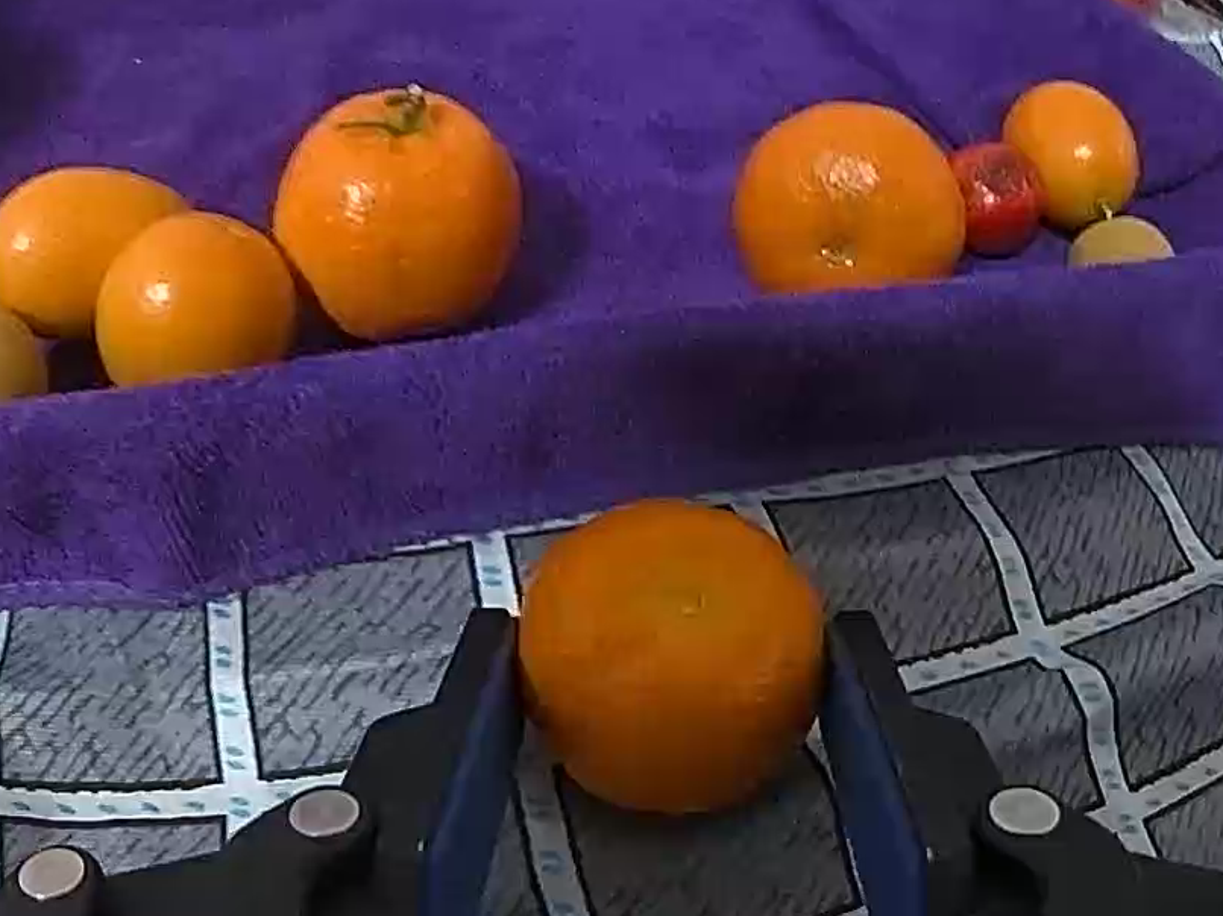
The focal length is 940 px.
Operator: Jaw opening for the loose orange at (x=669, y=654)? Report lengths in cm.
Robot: I'd say 3.7 cm.
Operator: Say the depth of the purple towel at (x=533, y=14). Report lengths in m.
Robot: It's about 0.239 m away.
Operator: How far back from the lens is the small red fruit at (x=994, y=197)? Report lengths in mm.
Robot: The small red fruit at (x=994, y=197) sits about 187 mm away.
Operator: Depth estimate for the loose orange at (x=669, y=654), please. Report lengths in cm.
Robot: The depth is 10.5 cm.
